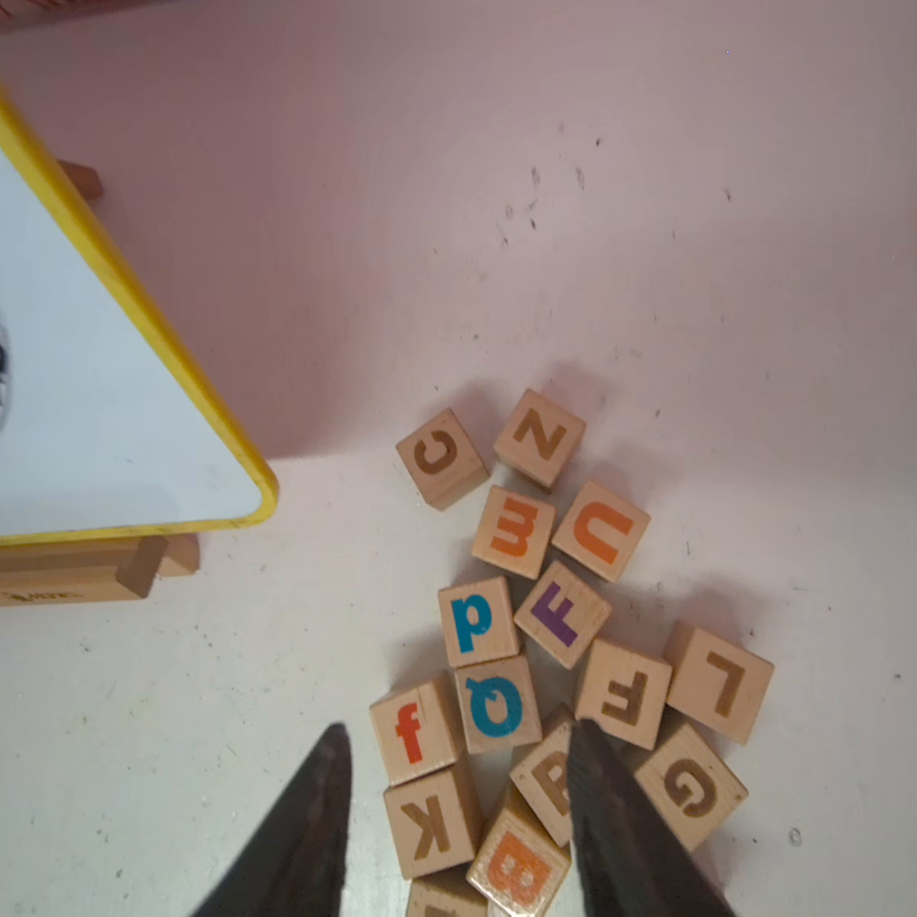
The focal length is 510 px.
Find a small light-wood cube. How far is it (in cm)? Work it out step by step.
Pixel: (604, 526)
Edge pixels: (582, 563), (621, 497)
Span in pixels = sqrt((621 - 582)^2 + (563 - 497)^2) = 77 px
Actual span: about 3.0 cm
Distance = focal length * actual span / span in pixels = 510 * 3.0 / 77 = 19.9 cm
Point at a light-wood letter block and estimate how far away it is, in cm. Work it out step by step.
Pixel: (441, 460)
Edge pixels: (421, 427), (463, 495)
Span in pixels = sqrt((463 - 421)^2 + (495 - 427)^2) = 80 px
Actual span: about 3.4 cm
Distance = focal length * actual span / span in pixels = 510 * 3.4 / 80 = 21.7 cm
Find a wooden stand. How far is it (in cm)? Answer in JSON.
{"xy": [74, 571], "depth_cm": 20.9}
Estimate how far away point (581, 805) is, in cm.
8.5
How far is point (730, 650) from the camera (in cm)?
19.4
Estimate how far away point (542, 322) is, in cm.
26.4
